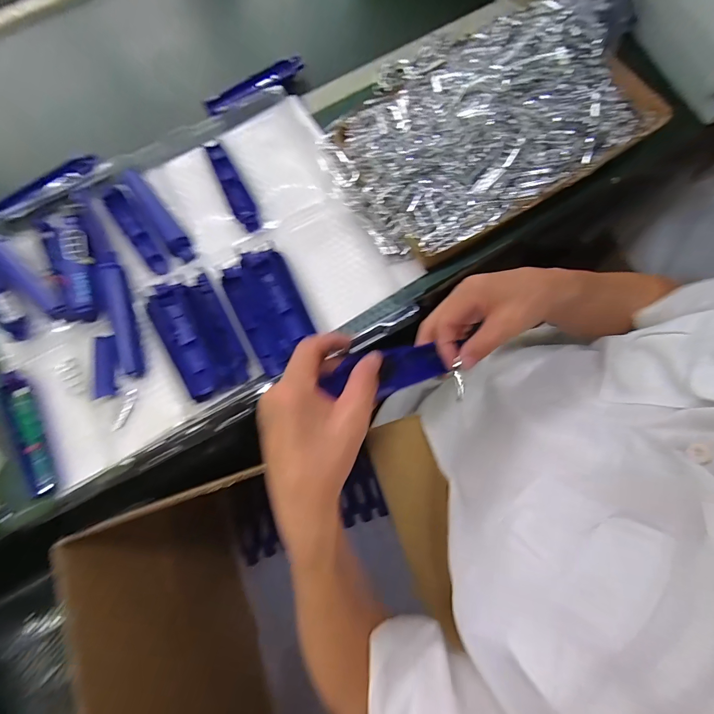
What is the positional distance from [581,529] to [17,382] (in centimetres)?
64.8

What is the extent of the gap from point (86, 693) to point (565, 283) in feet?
2.151

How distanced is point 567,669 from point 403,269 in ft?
1.388

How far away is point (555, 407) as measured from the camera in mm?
356

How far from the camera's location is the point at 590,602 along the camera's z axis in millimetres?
213

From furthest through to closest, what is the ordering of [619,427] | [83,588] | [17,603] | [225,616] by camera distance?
[17,603] > [225,616] > [83,588] > [619,427]

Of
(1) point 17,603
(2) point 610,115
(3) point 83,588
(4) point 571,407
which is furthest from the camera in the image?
(1) point 17,603

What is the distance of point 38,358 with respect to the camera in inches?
18.58

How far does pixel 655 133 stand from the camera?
1.525 ft

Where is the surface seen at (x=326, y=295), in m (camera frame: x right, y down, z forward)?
(-0.043, -0.086, 0.495)

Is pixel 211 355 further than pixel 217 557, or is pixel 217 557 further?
pixel 217 557

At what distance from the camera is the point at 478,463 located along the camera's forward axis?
37.7 centimetres

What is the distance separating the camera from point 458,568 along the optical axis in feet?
1.017

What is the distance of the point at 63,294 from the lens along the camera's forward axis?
49.3cm

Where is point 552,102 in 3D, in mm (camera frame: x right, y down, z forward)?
(258, -335, 466)

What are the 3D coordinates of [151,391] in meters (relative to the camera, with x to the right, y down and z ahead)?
(-0.272, 0.045, 0.467)

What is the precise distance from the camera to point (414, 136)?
0.474 metres

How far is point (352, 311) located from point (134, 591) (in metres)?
0.481

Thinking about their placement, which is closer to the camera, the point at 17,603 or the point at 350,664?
the point at 350,664

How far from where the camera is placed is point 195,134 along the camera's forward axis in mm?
559

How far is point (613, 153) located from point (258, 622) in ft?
3.311

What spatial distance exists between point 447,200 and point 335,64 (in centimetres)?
60.0

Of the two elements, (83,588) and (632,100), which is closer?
(83,588)
